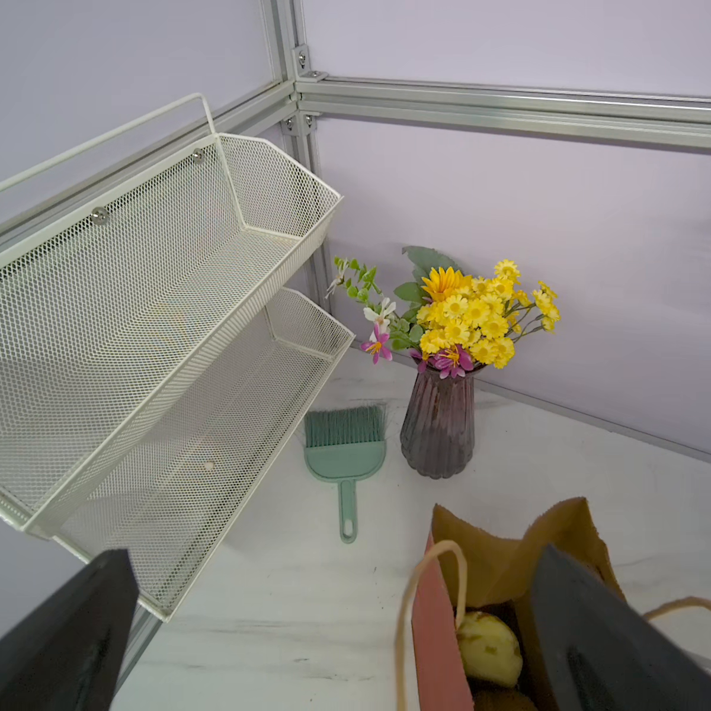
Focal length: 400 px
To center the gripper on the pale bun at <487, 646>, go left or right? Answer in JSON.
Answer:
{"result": "right"}
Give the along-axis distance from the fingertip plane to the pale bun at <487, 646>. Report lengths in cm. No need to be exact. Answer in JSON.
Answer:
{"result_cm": 14}
